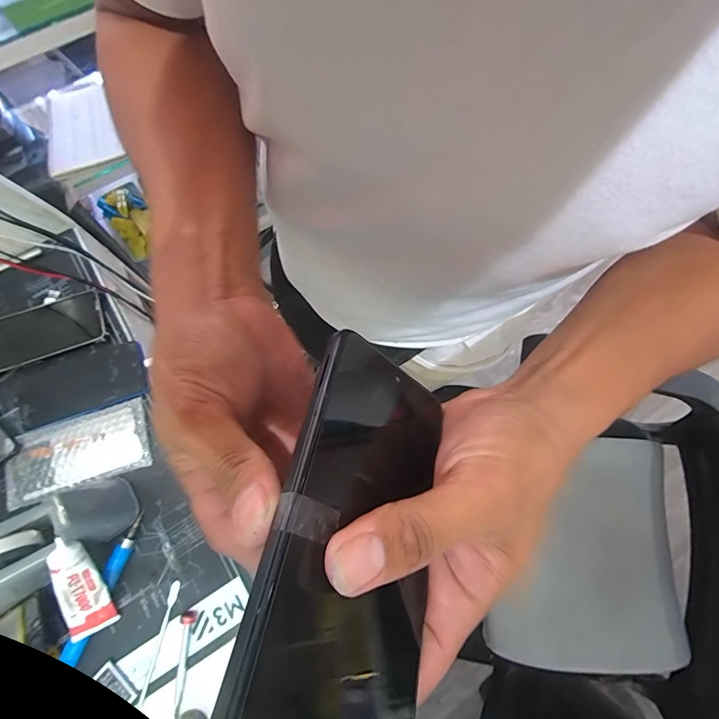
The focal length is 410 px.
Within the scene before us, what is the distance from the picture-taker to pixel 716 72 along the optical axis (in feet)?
0.395

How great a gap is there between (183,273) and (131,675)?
483mm

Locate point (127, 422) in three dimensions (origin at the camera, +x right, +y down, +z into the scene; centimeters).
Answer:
(-29.2, 7.9, 51.3)

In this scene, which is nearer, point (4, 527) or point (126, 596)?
point (4, 527)

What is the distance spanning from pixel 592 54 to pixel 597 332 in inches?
5.98

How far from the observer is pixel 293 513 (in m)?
0.133

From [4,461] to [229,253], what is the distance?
0.482m

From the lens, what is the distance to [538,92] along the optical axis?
133 mm

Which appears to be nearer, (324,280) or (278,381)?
(278,381)

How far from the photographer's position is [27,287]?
569 millimetres

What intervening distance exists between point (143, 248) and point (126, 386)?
27.32 inches

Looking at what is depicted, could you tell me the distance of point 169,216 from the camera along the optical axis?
0.233 meters

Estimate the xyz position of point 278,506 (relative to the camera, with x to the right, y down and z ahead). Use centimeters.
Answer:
(-2.7, 5.0, 13.7)

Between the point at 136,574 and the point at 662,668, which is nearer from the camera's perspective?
the point at 136,574

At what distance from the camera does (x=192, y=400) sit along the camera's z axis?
16.6 cm

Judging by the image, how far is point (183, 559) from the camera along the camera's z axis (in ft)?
1.573

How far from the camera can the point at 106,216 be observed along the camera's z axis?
1.091 meters

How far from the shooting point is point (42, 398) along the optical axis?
529 mm

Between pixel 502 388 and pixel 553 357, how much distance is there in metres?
0.041

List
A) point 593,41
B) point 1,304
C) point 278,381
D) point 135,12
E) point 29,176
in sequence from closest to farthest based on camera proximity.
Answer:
point 593,41 → point 278,381 → point 135,12 → point 1,304 → point 29,176

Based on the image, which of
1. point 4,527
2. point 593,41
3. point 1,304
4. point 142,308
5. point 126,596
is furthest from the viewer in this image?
point 142,308

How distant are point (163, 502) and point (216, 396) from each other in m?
0.405

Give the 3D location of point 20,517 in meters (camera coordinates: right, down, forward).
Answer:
(-0.355, 0.165, 0.426)
